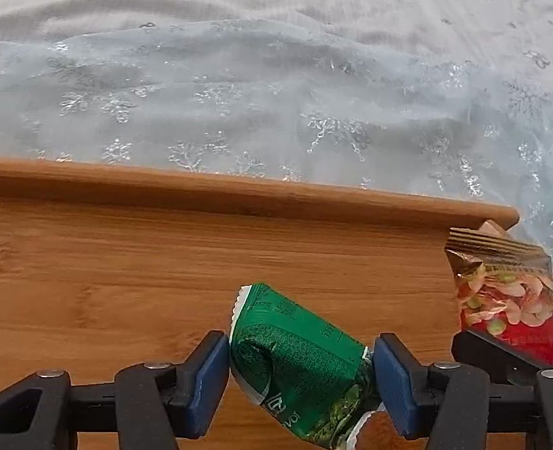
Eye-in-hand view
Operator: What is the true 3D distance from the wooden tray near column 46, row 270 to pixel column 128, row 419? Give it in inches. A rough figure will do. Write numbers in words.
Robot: six inches
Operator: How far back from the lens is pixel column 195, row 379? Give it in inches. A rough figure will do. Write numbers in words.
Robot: four inches
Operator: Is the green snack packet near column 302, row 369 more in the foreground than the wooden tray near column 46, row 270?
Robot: yes
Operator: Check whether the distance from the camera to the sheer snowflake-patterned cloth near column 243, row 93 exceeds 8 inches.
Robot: yes
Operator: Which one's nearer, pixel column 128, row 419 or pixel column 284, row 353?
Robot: pixel column 128, row 419
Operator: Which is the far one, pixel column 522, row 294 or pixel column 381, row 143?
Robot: pixel column 381, row 143
